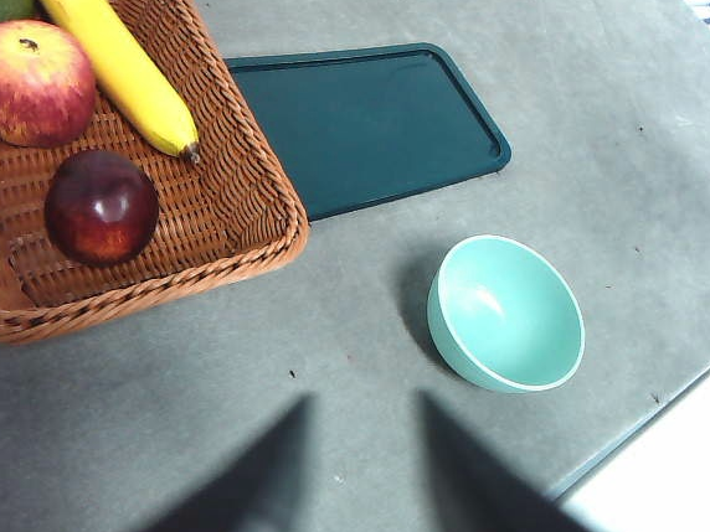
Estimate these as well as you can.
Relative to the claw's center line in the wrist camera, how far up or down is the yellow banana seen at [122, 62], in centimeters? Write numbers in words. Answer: Up: seven centimetres
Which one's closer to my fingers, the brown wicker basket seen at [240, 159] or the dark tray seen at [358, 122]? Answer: The brown wicker basket
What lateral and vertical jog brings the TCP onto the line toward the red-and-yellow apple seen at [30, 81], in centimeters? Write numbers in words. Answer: Left: nineteen centimetres and up: six centimetres
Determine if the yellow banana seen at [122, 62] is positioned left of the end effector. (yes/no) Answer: Yes
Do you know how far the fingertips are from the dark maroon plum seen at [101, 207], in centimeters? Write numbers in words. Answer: Twenty-four centimetres
